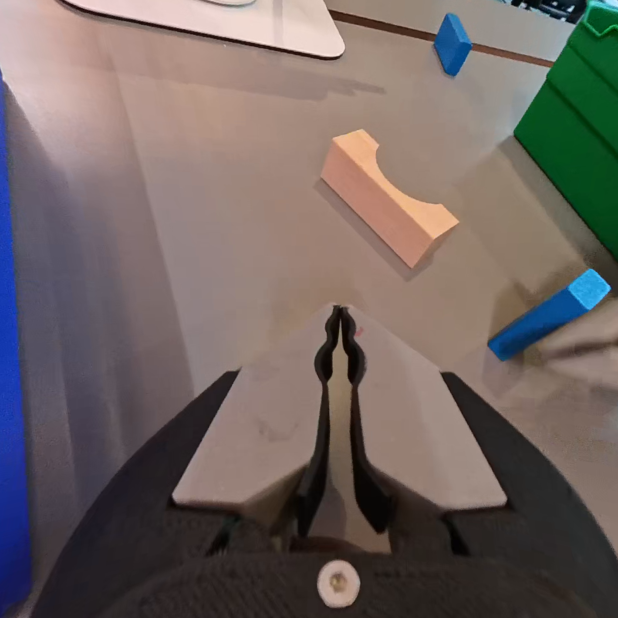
distance camera pixel [200, 314]
Answer in inches.
Answer:
7 inches
distance from camera to pixel [567, 133]? Answer in inches.
Answer:
12 inches
What's the depth to pixel [341, 488]? Answer in inches.
Answer:
6 inches
